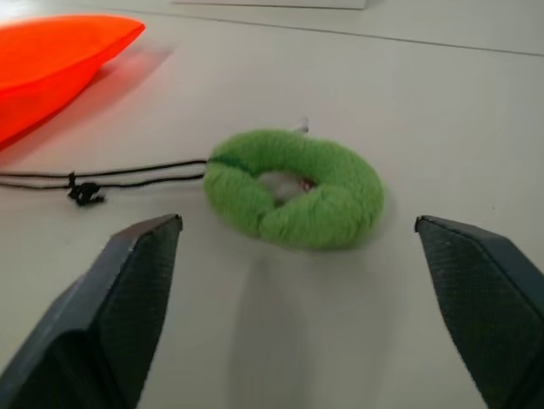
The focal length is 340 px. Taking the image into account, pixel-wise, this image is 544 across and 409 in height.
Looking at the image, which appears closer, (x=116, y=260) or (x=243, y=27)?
(x=116, y=260)

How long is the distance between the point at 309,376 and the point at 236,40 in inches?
9.53

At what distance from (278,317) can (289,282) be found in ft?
0.042

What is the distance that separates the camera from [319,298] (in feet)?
0.376

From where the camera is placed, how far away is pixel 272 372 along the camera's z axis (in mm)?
102

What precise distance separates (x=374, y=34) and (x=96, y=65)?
0.632ft

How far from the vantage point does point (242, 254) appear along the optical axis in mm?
129

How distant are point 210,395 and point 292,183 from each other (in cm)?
8.8

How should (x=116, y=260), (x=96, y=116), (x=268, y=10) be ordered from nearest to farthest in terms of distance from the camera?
1. (x=116, y=260)
2. (x=96, y=116)
3. (x=268, y=10)

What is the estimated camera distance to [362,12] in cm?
27.6

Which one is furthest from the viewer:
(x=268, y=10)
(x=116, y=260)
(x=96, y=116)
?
(x=268, y=10)

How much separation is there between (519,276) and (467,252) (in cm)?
1.2

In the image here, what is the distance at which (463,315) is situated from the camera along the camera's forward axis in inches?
3.05

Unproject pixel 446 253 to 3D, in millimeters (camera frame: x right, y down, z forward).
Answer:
(43, 12, 85)

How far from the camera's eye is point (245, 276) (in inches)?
4.83

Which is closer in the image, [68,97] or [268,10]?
[68,97]

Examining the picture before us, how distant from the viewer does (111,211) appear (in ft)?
0.489

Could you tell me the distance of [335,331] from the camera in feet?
0.353

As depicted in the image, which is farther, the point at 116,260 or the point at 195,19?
the point at 195,19

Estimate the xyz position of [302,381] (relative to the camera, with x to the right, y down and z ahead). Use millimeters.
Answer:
(9, 51, 100)

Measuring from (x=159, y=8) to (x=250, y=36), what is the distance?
12.4cm

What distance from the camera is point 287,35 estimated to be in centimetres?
26.0

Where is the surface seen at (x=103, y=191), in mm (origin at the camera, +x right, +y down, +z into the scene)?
(-78, -6, 158)
